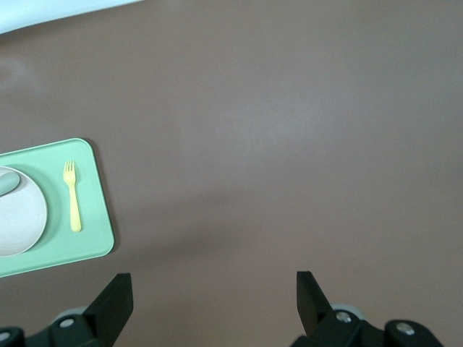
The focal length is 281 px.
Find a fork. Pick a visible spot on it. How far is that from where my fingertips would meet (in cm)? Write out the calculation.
Where the fingertips would meet: at (214, 276), depth ≈ 16.4 cm
Fork: at (73, 195), depth ≈ 61.5 cm
Forward = object depth − fingertip depth = 61.5 − 16.4 = 45.1 cm
Right of the fingertips ≈ -34.3 cm
Down from the fingertips ≈ -1.4 cm
Straight-line distance = √(forward² + right² + down²) = √(45.1² + (-34.3)² + (-1.4)²) = 56.7 cm
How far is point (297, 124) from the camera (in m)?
0.605
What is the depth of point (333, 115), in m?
0.603
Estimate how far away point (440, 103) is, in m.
0.598
